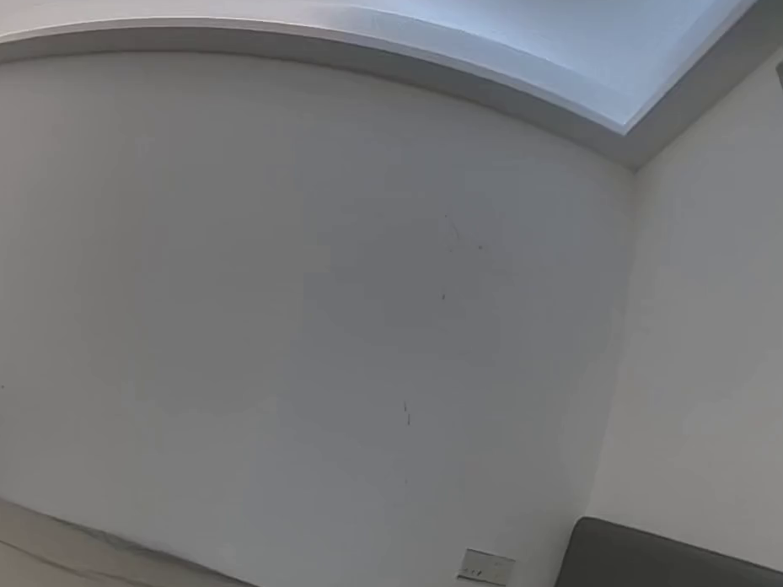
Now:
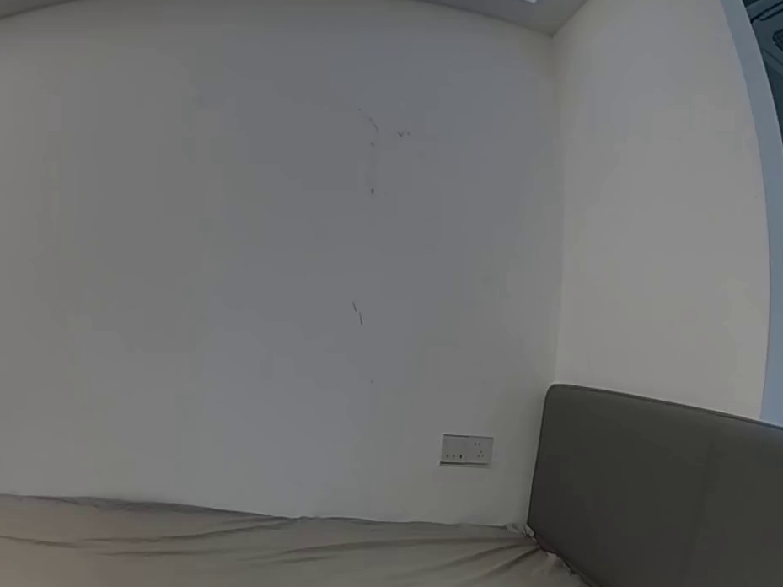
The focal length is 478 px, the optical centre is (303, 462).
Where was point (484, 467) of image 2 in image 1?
out of view
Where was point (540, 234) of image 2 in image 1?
[594, 367]
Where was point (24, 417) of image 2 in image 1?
[61, 438]
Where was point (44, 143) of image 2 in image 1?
[143, 182]
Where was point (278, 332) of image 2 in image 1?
[326, 416]
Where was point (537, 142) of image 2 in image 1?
[605, 275]
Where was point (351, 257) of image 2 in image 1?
[411, 358]
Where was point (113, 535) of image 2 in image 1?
[120, 574]
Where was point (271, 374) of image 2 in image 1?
[311, 455]
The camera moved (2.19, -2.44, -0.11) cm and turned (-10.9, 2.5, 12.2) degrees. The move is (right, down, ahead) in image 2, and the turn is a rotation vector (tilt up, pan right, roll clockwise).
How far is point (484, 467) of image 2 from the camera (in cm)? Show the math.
In image 1: out of view, so can't triangulate
Estimated depth ≈ 151.5 cm
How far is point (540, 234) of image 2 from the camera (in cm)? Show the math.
In image 1: (594, 367)
Lens distortion: too large to triangulate
Estimated depth ≈ 134.7 cm
